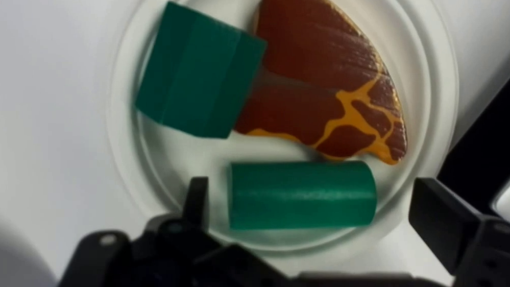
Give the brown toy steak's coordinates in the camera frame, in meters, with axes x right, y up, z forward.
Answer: (0.035, 0.032, 0.163)
